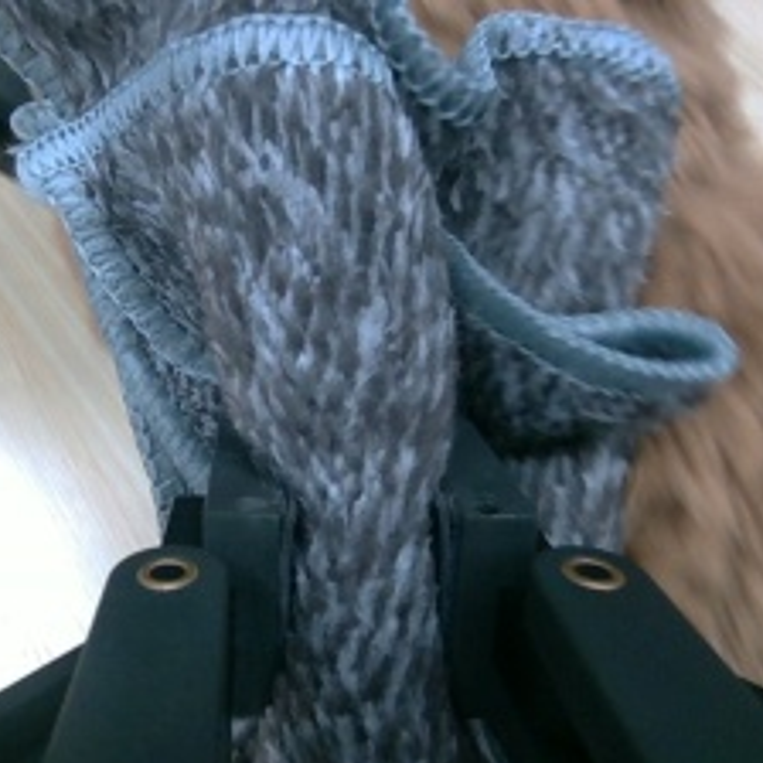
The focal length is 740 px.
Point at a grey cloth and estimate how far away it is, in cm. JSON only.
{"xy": [359, 212], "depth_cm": 7.6}
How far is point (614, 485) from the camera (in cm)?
10.6
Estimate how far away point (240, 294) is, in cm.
8.0
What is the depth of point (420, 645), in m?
0.077
